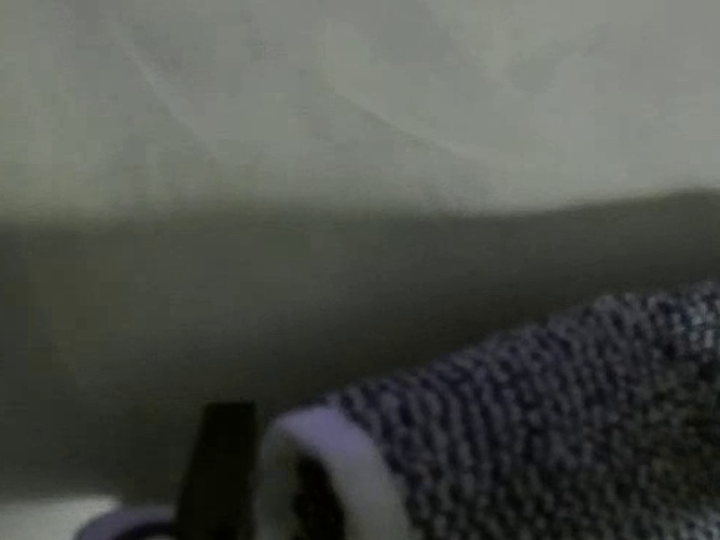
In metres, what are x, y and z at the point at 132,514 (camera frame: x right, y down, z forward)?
(-0.035, 0.038, 0.167)

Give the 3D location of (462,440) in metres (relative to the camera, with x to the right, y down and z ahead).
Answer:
(0.014, 0.024, 0.151)

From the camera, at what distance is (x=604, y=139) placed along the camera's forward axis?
0.207 meters

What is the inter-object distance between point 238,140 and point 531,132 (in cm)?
5.7

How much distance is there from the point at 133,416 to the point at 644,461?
3.09 inches

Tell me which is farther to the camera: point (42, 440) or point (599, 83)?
point (599, 83)

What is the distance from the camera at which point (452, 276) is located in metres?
0.193

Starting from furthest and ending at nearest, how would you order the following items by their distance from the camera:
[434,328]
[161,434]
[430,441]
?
[434,328] > [161,434] > [430,441]

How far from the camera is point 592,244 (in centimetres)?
20.7

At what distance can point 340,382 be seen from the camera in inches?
7.23

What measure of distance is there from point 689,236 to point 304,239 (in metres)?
0.084

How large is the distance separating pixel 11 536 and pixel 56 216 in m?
0.048

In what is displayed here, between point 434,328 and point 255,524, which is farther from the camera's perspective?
point 434,328

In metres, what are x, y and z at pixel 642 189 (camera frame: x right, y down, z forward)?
(0.055, -0.016, 0.212)

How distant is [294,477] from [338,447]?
11mm

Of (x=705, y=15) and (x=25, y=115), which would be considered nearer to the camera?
(x=25, y=115)

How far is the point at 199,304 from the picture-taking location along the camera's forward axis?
6.80 inches

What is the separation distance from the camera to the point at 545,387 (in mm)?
159

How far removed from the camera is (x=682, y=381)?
0.547ft

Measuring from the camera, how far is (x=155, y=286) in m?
0.169

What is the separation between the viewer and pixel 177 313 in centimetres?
17.1

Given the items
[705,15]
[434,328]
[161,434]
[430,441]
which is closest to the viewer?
[430,441]

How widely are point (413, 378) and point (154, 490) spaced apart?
4.6 centimetres
